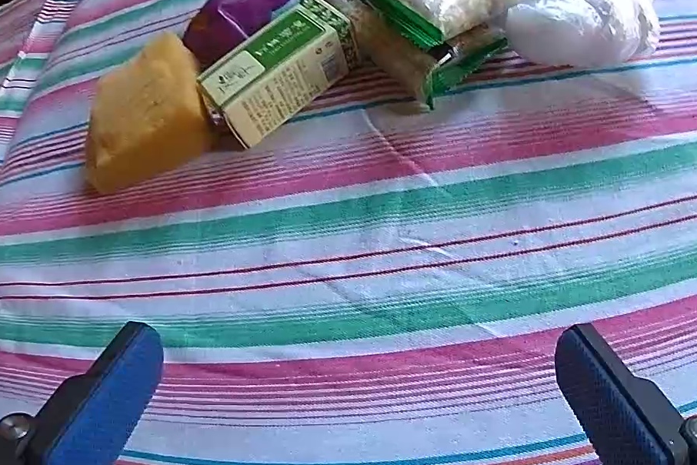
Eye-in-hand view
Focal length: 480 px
> If the photo is rotated 180 degrees, on which side of the purple packet at <238, 11> does the white plastic wad at <584, 18> appear, right or left?
Left
> If this photo were printed on thin paper, held up to a light and viewed from the back, on which side would the yellow sponge block at <145, 110> be: right or left?
Right
> Suppose this photo were printed on window glass so it reads correctly from indoors. Seen from outdoors, is the white plastic wad at <584, 18> to the left or right of the yellow sponge block at <145, 110>?
Left
